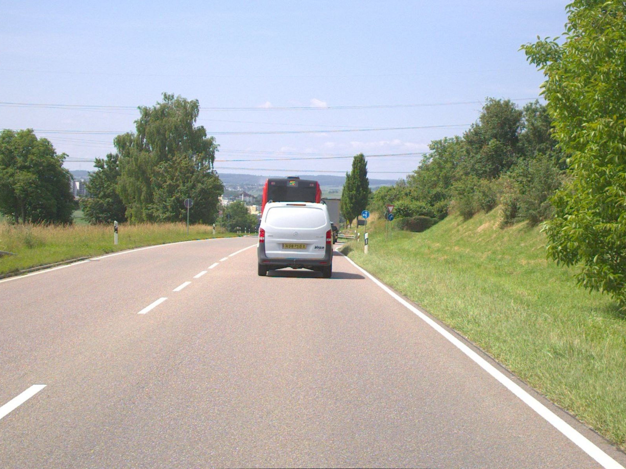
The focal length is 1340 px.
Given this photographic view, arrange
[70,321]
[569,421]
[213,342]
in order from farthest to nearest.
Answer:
1. [70,321]
2. [213,342]
3. [569,421]

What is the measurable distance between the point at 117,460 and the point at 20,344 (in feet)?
23.9

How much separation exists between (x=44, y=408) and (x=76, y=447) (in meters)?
1.76

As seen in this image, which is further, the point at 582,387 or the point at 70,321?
the point at 70,321

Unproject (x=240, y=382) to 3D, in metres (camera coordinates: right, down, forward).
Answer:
(-0.65, 1.31, 12.02)

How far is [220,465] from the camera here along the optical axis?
8159 millimetres

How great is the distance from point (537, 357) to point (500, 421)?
326 centimetres

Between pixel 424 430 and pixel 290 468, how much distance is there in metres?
1.73

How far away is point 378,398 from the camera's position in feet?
36.4

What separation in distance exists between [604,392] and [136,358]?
17.4 feet

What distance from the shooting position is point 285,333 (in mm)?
16954

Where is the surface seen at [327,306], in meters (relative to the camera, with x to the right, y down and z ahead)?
(0.24, 1.17, 22.07)

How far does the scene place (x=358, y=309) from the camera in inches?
856

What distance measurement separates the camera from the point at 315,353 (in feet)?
47.8

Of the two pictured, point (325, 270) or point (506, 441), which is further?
point (325, 270)

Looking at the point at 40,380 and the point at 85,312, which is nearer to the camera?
the point at 40,380

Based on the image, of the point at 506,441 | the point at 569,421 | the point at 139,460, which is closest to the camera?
the point at 139,460

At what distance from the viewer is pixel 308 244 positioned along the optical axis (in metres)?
32.3

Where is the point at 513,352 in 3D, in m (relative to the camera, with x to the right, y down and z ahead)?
(2.09, 1.22, 14.01)

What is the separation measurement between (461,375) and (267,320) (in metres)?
6.50

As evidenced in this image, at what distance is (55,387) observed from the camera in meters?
11.5

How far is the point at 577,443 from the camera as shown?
8.94 m

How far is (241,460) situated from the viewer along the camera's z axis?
836 cm
